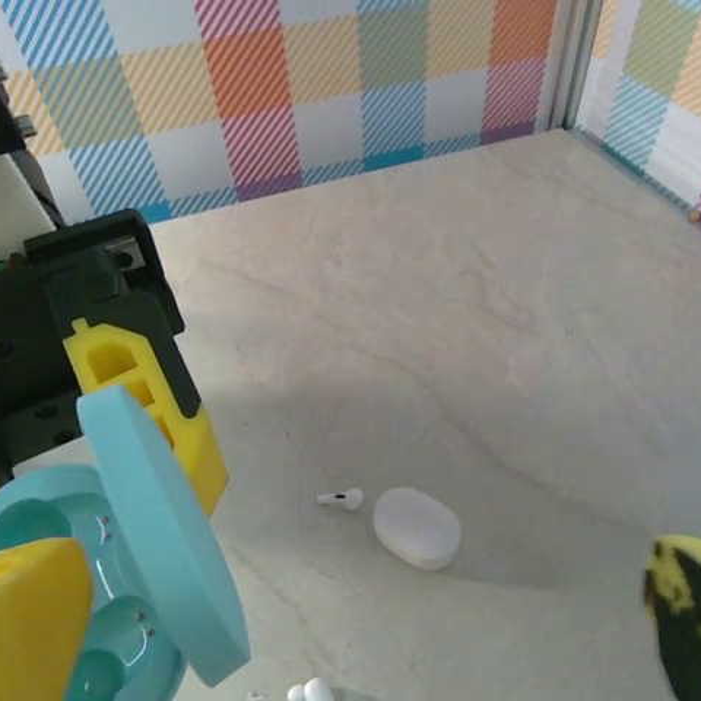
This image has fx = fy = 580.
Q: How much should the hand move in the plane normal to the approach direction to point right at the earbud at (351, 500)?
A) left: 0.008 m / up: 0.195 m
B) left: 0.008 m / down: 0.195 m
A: B
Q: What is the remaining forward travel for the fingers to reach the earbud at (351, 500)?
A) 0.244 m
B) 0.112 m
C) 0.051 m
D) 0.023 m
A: A
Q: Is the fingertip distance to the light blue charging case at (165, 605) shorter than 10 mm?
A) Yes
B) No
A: B
